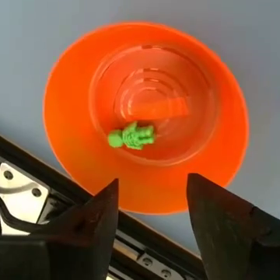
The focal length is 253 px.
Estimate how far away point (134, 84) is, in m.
0.17
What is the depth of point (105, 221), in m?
0.07
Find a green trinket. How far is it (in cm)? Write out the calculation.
Position in the image: (131, 137)
Endpoints: (109, 133), (155, 137)
Apparent span = √((155 − 109)² + (137 − 133)²) = 46 px
Actual span ≈ 3.4 cm
Depth = focal length × actual span ÷ apparent span = 253 × 3.4 ÷ 46 = 18.7 cm
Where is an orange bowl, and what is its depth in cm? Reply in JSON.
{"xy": [67, 156], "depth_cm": 17.2}
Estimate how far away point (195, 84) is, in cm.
16.2
